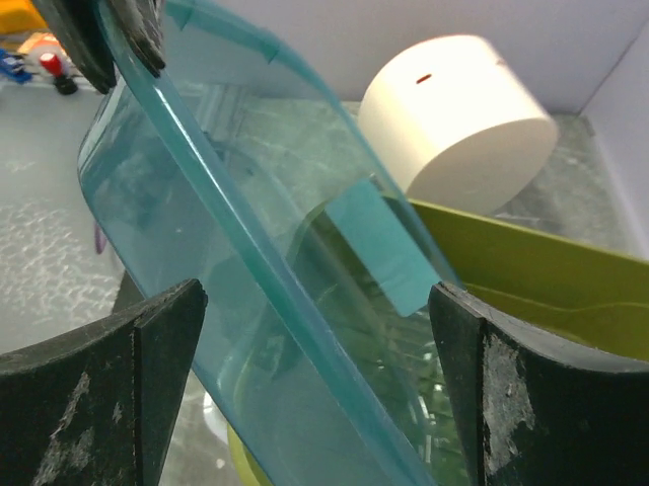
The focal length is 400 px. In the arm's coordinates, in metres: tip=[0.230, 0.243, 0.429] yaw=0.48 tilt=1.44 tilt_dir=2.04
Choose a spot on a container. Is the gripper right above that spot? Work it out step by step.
Container: at (210, 159)
Going straight down, the gripper lands at: (315, 426)
Gap right in the image ~ -0.036 m
Gap up in the image ~ 0.021 m
Image right, in the arm's axes = (cos(yaw), sin(yaw)) = (cos(0.48), sin(0.48)) = (0.887, 0.462)
Image up, in the arm's axes = (-sin(yaw), cos(yaw)) = (-0.462, 0.887)
Move = gap right * image right + gap up * image up = -0.036 * (0.887, 0.462) + 0.021 * (-0.462, 0.887) = (-0.042, 0.002) m
New position = tip + move = (0.230, 0.243) + (-0.042, 0.002) = (0.188, 0.245) m
Distance to move = sqrt((-0.042)**2 + 0.002**2) = 0.042 m
Lined up (within 0.02 m)? 0.042 >= 0.02, so no
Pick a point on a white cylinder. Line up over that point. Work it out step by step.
White cylinder: at (460, 134)
Going straight down, the gripper lands at: (315, 426)
Gap right in the image ~ 0.159 m
Gap up in the image ~ 0.281 m
Image right, in the arm's axes = (cos(yaw), sin(yaw)) = (cos(0.48), sin(0.48)) = (0.887, 0.462)
Image up, in the arm's axes = (-sin(yaw), cos(yaw)) = (-0.462, 0.887)
Move = gap right * image right + gap up * image up = 0.159 * (0.887, 0.462) + 0.281 * (-0.462, 0.887) = (0.011, 0.323) m
New position = tip + move = (0.230, 0.243) + (0.011, 0.323) = (0.241, 0.566) m
Distance to move = sqrt(0.011**2 + 0.323**2) = 0.323 m
Already lined up (within 0.02 m)? 0.323 >= 0.02, so no
